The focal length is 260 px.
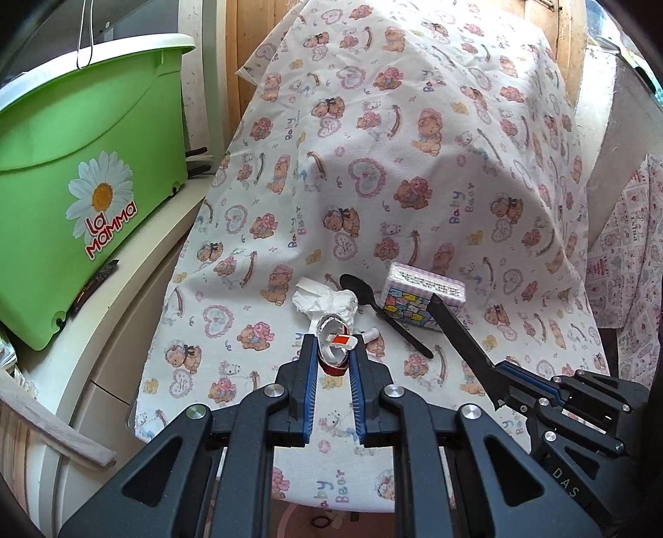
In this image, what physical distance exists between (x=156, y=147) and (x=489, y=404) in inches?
20.13

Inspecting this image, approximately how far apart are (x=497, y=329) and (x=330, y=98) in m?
0.308

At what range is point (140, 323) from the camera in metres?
0.260

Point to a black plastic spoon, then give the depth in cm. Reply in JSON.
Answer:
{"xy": [381, 312], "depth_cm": 23.0}

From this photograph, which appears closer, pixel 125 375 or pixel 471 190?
pixel 471 190

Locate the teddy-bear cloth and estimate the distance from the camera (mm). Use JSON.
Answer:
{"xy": [414, 165], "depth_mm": 198}

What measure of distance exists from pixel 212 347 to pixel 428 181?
0.244m

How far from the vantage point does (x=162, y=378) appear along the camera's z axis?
0.181 metres

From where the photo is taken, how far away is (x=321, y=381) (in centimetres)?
19.7

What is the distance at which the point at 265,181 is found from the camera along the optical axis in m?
0.267

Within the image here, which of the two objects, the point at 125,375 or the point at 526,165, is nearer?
the point at 526,165

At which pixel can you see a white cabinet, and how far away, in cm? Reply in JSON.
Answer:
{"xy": [137, 257], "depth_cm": 25.9}

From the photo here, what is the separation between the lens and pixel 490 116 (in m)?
0.187

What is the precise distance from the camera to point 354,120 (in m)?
0.214

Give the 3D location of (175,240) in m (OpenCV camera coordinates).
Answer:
(-0.219, -0.050, 0.309)

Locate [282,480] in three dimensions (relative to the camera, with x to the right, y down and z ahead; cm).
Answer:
(-3.4, 14.6, 13.7)

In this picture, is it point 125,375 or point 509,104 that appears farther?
point 125,375

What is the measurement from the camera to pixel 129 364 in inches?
9.34

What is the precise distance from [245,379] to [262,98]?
1.043 ft

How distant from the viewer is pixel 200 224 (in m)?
0.292
